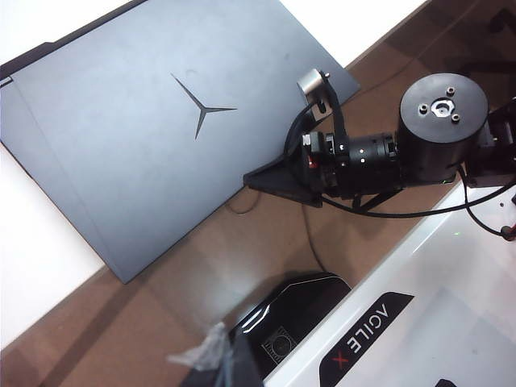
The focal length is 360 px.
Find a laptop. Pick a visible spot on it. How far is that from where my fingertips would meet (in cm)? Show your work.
Where the fingertips would meet: at (229, 341), depth ≈ 9.5 cm
Laptop: at (139, 117), depth ≈ 40.0 cm
Ahead = object depth − fingertip depth = 40.0 − 9.5 = 30.5 cm
Right of the fingertips ≈ -12.8 cm
Down from the fingertips ≈ -12.2 cm
Distance = √(ahead² + right² + down²) = √(30.5² + (-12.8)² + (-12.2)²) = 35.3 cm
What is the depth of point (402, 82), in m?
1.493
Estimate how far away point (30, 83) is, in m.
0.388
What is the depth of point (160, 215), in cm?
37.4
